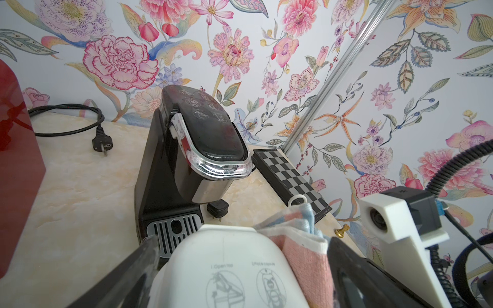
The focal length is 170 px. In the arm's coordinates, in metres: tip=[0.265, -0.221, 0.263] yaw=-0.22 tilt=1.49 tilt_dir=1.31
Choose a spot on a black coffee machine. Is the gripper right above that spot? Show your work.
Black coffee machine: pixel (196, 157)
Spot straight below the gripper: (225, 270)
Gap right in the image ≈ -0.042 m
Gap up in the image ≈ 0.100 m
Image right, in the arm's axes = (cos(yaw), sin(yaw)) = (cos(-0.22), sin(-0.22)) = (0.976, -0.218)
Image up, in the arm's axes = (-sin(yaw), cos(yaw)) = (0.218, 0.976)
Move = gap right × image right + gap up × image up = -0.042 × (0.976, -0.218) + 0.100 × (0.218, 0.976) = (-0.019, 0.107) m
Goal = tip + move = (0.265, -0.221) + (-0.019, 0.107) = (0.246, -0.114) m
Distance to move = √((-0.019)² + 0.107²) = 0.109 m
Lined up (within 0.02 m)? 0.109 ≥ 0.02, so no
